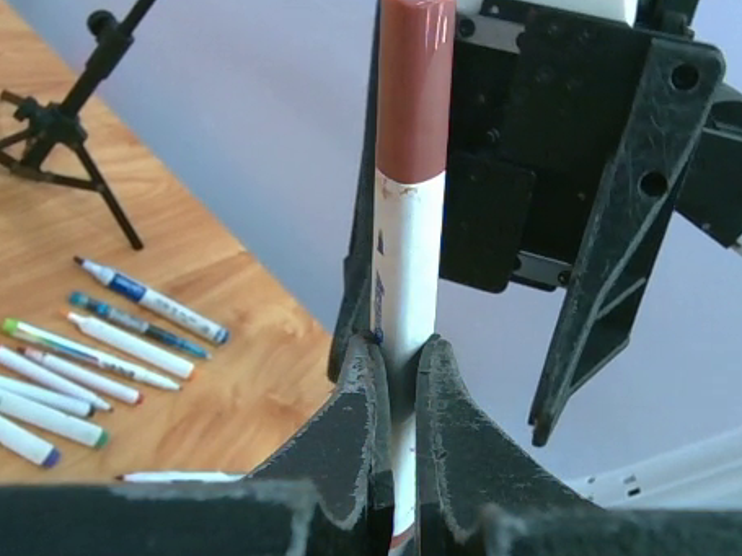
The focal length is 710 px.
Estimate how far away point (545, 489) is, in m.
0.075
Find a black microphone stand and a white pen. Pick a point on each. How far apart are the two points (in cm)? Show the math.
Black microphone stand: at (53, 127), depth ~ 53.8 cm
White pen: at (114, 338), depth ~ 51.3 cm
Gap in the image plane ~ 17.0 cm
Depth gap = 53.8 - 51.3 = 2.5 cm
Distance = sqrt(gap in the image plane**2 + depth gap**2) = sqrt(17.0**2 + 2.5**2) = 17.2 cm
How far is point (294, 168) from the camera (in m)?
0.781
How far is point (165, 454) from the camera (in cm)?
48.4
